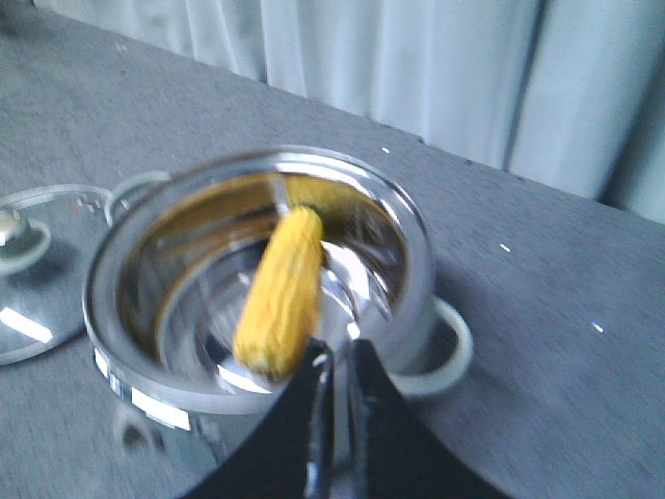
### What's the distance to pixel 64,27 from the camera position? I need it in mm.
It's about 964 mm away.

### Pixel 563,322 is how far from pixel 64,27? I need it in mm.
Looks like 994 mm.

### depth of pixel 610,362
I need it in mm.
About 430 mm from the camera.

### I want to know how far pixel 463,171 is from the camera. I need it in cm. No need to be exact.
The depth is 61 cm.

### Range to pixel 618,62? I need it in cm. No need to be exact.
Depth: 48 cm.

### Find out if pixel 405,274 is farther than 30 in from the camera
no

